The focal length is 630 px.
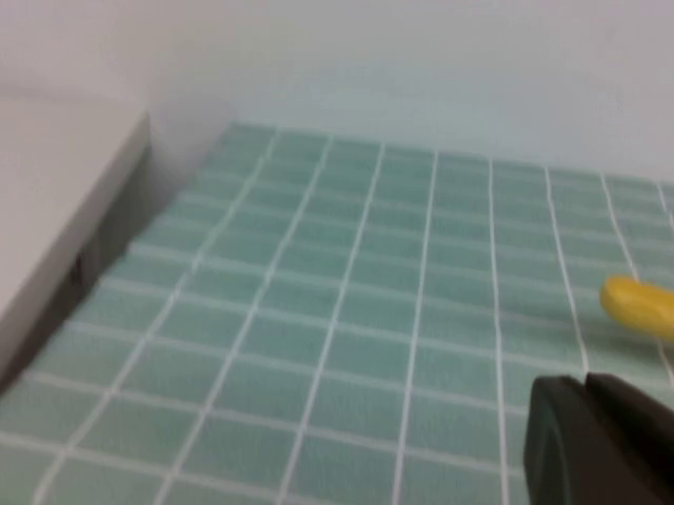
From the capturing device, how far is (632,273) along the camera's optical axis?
48.2 centimetres

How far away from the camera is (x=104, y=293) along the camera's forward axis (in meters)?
0.417

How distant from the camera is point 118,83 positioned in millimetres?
637

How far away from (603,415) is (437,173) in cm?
52.1

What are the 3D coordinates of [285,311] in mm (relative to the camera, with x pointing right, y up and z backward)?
(-31, -33, -414)

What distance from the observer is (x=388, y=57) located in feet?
1.912

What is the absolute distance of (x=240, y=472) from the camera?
30.8cm

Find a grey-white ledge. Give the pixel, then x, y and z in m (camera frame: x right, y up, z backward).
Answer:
(52, 209), at (-0.219, 0.040, -0.498)

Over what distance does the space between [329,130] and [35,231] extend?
29.4 cm

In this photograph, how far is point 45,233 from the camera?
47.3 centimetres

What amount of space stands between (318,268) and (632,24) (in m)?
0.339

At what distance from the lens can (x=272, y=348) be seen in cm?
38.3

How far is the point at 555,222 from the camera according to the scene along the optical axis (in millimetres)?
539

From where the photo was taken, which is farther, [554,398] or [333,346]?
[333,346]

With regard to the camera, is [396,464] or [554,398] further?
[396,464]

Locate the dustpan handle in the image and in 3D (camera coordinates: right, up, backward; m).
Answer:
[638, 305], at (0.156, -0.023, -0.328)

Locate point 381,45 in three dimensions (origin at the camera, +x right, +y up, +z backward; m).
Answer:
(0.043, 0.195, -0.577)

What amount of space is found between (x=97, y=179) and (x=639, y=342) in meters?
0.438

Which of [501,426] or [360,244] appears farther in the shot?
[360,244]
